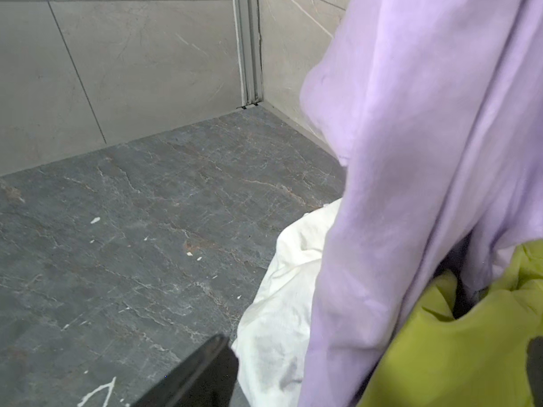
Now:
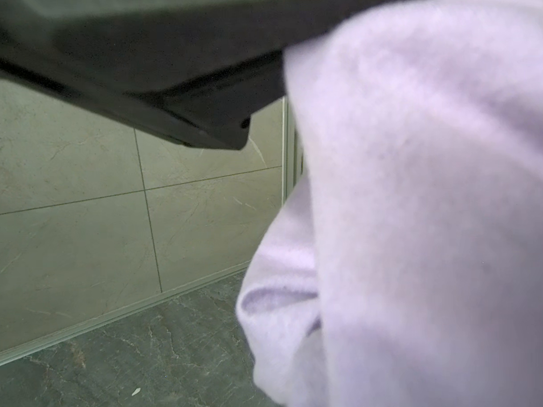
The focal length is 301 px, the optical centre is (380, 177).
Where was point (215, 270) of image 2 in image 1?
[168, 124]
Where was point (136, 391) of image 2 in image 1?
[95, 219]
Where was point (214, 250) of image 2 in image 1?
[163, 100]
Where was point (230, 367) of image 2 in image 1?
[203, 199]
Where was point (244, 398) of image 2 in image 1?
[223, 222]
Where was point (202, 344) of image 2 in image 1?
[166, 181]
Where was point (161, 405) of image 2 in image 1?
[128, 230]
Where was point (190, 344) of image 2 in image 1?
[152, 181]
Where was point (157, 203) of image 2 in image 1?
[72, 24]
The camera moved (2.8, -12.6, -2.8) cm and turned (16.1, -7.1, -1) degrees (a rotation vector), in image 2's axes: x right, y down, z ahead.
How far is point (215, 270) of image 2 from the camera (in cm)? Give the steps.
Same point in image 1: (168, 124)
Lens distortion: small, but non-square pixels can throw off triangulation
Depth ≈ 69.1 cm
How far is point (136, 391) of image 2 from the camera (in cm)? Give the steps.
Same point in image 1: (95, 219)
Lens distortion: small, but non-square pixels can throw off triangulation
Depth ≈ 41.6 cm
